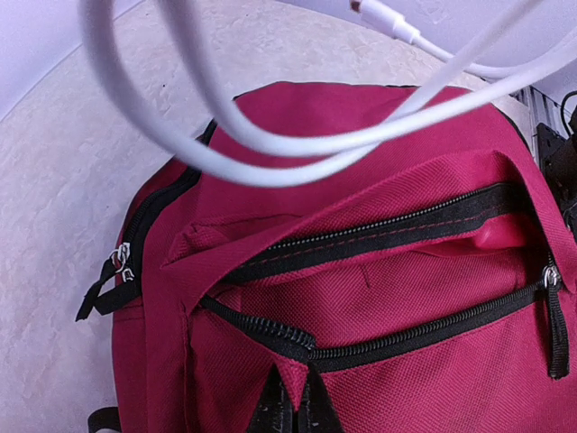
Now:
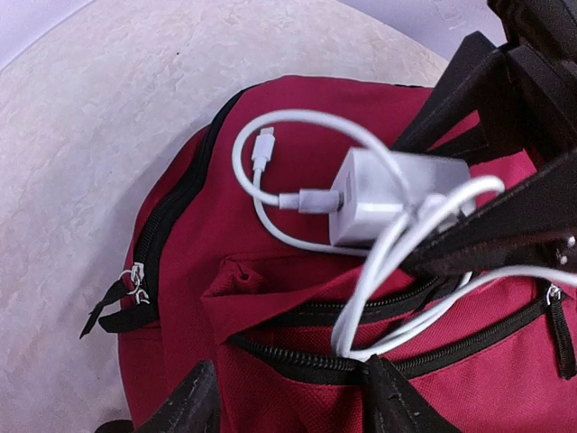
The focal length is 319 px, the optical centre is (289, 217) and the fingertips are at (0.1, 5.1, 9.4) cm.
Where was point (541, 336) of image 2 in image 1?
[531, 326]
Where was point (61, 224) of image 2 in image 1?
[66, 258]
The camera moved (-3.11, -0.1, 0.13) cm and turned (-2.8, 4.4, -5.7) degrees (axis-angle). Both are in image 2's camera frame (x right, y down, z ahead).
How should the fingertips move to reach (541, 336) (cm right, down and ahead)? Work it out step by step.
In image 1: (531, 326)
Lens distortion: too large to triangulate
Estimated depth ~ 12.5 cm
Right of the camera ~ 13.5 cm
Down from the camera ~ 6.4 cm
From the fingertips = (right, down, depth) - fingertips = (13.5, 6.4, 12.5) - (0.1, 5.1, 9.4) = (13.4, 1.3, 3.1) cm
Between the fingers? no
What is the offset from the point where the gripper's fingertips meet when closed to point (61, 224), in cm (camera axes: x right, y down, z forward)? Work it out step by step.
In image 1: (66, 258)
Lens distortion: too large to triangulate
Estimated depth ~ 23.0 cm
Right of the camera ~ -19.9 cm
Down from the camera ~ 0.6 cm
From the fingertips = (right, down, depth) - fingertips = (-19.9, 0.6, 23.0) - (0.1, 5.1, 9.4) = (-20.0, -4.5, 13.6) cm
Between the fingers? no
